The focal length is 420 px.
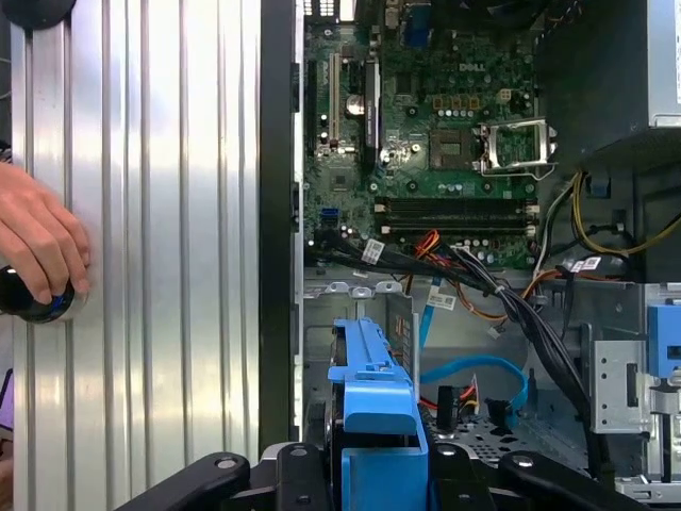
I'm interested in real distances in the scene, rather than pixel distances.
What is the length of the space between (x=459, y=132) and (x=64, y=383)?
47.8 centimetres

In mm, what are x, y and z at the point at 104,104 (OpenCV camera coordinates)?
(-242, -161, 435)

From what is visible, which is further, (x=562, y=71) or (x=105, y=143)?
(x=105, y=143)

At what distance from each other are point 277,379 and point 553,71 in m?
0.38

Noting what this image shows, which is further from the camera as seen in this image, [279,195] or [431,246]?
[431,246]

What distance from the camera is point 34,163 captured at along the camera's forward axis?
0.43 metres

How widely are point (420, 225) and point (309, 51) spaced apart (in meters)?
0.21

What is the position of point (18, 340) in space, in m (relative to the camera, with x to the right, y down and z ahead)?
(-0.329, 0.082, 0.430)

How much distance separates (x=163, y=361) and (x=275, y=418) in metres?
0.23

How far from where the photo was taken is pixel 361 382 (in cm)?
12.0

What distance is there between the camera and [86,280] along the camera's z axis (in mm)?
416

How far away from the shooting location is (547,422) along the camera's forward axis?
1.346 ft

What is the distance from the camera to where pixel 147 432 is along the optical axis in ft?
1.42

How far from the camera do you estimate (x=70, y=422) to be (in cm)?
43.2

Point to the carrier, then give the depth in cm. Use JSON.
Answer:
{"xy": [372, 409], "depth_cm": 10.7}

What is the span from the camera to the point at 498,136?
0.42 meters

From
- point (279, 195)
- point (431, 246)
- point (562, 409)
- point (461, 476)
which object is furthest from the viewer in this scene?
point (562, 409)

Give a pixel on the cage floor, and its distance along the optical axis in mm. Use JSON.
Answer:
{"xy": [484, 434], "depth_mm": 379}

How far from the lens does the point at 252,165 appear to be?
44.2cm
